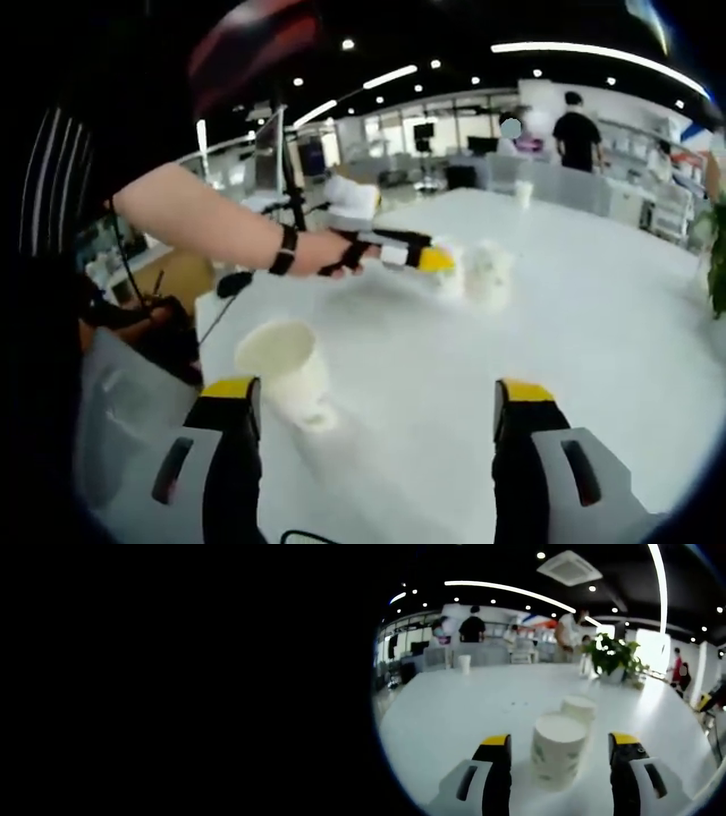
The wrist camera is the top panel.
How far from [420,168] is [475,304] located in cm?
484.0

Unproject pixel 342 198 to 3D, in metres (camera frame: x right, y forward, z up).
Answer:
(-0.043, 0.301, 0.100)

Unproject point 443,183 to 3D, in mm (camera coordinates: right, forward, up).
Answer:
(1343, 4419, 1841)

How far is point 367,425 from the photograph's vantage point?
202 millimetres

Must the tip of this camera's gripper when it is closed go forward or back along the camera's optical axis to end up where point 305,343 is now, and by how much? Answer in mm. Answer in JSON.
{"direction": "forward", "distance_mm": 62}

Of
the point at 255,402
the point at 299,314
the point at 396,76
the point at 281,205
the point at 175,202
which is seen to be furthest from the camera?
the point at 396,76

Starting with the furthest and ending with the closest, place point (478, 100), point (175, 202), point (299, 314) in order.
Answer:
point (478, 100) > point (299, 314) > point (175, 202)

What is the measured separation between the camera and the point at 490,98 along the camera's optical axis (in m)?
3.57

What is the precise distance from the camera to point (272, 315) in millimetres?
387

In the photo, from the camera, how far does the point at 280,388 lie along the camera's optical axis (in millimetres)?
148

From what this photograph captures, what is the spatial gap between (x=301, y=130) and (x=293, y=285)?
5.39m

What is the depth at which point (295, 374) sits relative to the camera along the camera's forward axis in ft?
0.50

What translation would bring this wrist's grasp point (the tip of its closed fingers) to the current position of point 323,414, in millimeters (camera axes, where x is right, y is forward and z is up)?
(-59, 62, -72)

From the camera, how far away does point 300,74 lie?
9.459 feet

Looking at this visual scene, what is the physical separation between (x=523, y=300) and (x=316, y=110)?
5.78 metres

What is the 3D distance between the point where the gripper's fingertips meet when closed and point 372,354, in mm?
166

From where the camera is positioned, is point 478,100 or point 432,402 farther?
point 478,100

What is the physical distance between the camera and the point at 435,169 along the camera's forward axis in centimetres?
455.5

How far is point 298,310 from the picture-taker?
393 mm

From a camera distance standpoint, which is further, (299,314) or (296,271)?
(299,314)

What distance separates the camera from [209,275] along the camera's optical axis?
153.4 centimetres

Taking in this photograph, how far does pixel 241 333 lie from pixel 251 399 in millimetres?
327

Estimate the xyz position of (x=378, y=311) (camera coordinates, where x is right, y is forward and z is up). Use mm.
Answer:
(4, 364, -54)

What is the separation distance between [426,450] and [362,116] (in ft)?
19.19

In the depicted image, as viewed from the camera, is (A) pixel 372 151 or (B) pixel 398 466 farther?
(A) pixel 372 151

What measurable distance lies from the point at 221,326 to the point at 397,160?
491.3 centimetres

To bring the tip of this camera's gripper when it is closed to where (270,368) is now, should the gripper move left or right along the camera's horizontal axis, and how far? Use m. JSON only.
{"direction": "left", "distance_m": 0.102}
